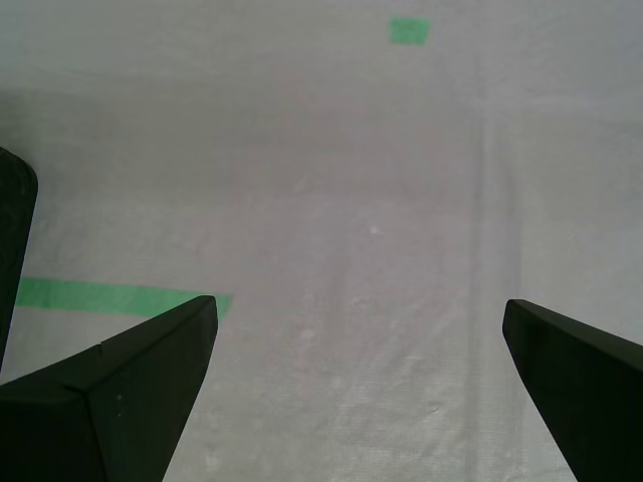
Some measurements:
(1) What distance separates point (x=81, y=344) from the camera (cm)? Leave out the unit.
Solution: 24.6
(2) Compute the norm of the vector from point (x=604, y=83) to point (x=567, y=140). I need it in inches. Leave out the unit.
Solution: 2.2
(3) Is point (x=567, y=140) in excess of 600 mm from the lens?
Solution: No
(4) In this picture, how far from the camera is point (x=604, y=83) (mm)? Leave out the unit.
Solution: 287
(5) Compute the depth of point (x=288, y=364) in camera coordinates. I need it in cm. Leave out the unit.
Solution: 25.0
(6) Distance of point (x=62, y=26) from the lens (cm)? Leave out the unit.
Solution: 27.5
